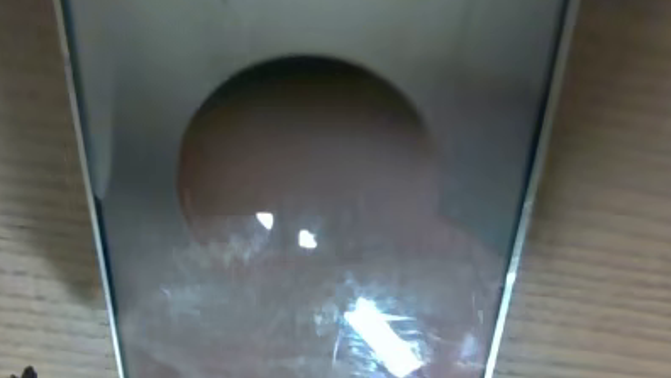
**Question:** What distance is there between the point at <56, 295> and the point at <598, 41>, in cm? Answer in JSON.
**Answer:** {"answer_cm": 11.6}

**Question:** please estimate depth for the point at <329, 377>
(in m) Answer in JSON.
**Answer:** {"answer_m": 0.126}

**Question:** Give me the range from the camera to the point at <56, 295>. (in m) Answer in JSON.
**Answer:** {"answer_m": 0.113}

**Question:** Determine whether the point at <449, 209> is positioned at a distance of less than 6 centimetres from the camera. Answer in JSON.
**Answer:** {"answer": false}

